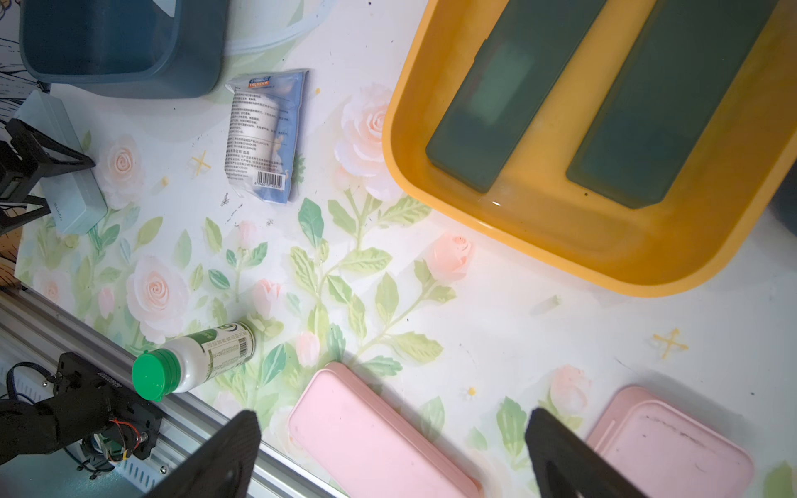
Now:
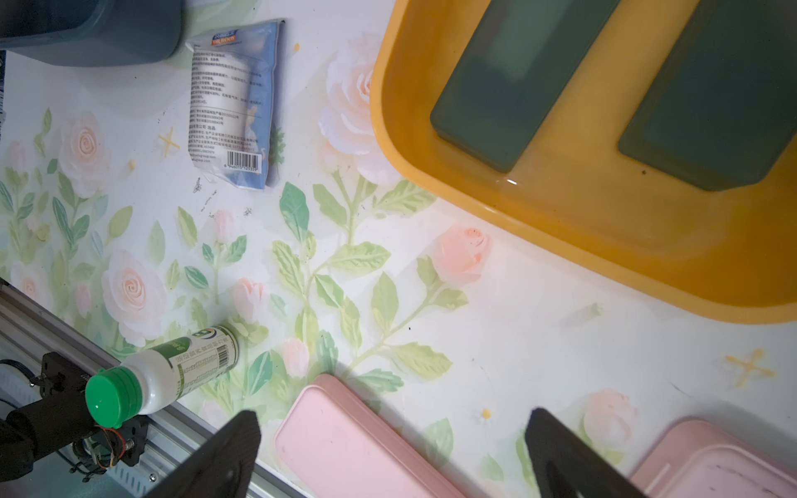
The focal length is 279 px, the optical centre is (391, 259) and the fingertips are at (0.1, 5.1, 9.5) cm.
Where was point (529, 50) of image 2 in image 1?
[499, 103]
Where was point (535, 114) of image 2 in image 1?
[504, 150]
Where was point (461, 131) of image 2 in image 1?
[450, 161]
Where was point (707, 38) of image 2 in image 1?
[620, 102]
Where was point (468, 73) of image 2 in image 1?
[454, 118]
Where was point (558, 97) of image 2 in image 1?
[521, 138]
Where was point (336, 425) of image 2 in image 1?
[345, 403]
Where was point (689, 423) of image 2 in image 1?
[629, 389]
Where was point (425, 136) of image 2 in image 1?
[422, 163]
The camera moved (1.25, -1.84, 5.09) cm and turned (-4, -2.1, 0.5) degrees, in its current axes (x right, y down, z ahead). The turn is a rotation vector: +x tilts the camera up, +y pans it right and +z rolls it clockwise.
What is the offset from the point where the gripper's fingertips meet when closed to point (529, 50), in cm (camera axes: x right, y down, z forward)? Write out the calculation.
Match in image 1: (499, 103)
Lens distortion: small
With the camera's turn undone = (499, 103) rotated by (4, 2.1, -0.5) degrees = (514, 73)
Shift in y = 73 - 50 = 23 px
Pixels from centre = 73 - 259 = -186 px
Depth = (focal length * move down - pixels from centre * move ahead) / shift = (279 * (-1.84) - (-186) * 5.09) / 23 = (-513.36 - (-946.74)) / 23 = 433.38 / 23 = 18.8 cm
Right of the camera ≈ 9.4 cm
Down from the camera ≈ -13.2 cm
From the fingertips = (right, down, depth) - fingertips = (9.4, -13.2, 18.8) - (0.1, 5.1, 9.5) = (9.3, -18.3, 9.3) cm
If I closed now, would that point be between the fingertips? no
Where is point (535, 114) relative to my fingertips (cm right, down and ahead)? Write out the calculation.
Match in image 1: (504, 150)
Lens distortion: small
With the camera's turn undone = (504, 150) rotated by (4, 2.1, -0.5) degrees = (519, 124)
Shift in x = 519 - 535 = -16 px
Pixels from centre = 519 - 391 = 128 px
Depth = (focal length * move right - pixels from centre * move ahead) / shift = (279 * 1.25 - 128 * 5.09) / (-16) = (348.75 - 651.52) / (-16) = -302.77 / (-16) = 18.9 cm
Right of the camera ≈ 9.8 cm
Down from the camera ≈ -9.2 cm
From the fingertips = (right, down, depth) - fingertips = (9.8, -9.2, 18.9) - (0.1, 5.1, 9.5) = (9.7, -14.3, 9.4) cm
If I closed now, would that point be between the fingertips? no
